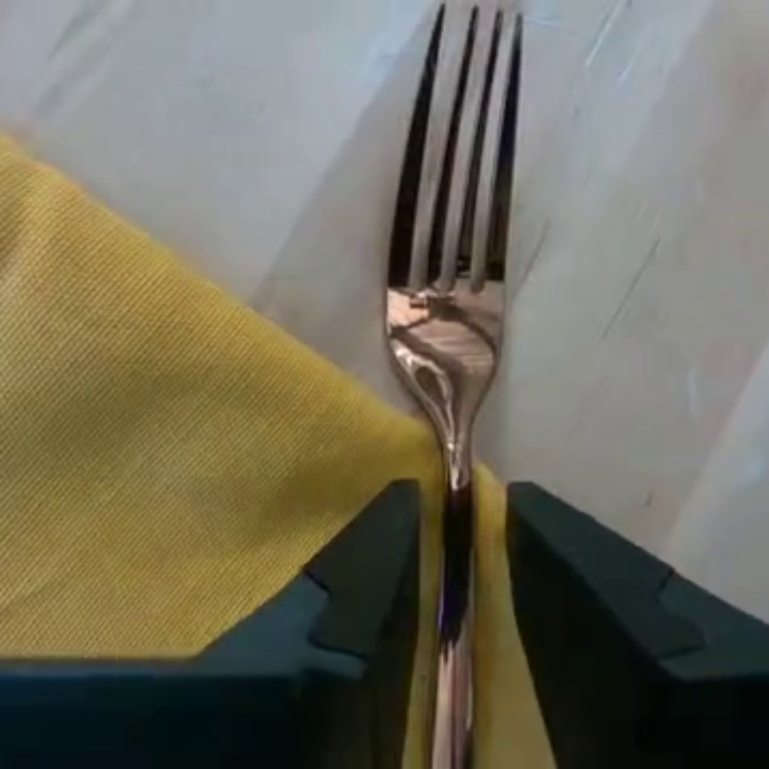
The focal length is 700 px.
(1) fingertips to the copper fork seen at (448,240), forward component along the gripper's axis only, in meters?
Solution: About 0.016 m.
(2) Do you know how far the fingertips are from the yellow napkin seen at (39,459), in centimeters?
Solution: About 6.2 cm.
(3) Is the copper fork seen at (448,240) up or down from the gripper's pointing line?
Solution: Up.
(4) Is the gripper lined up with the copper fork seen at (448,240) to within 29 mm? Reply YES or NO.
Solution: NO.
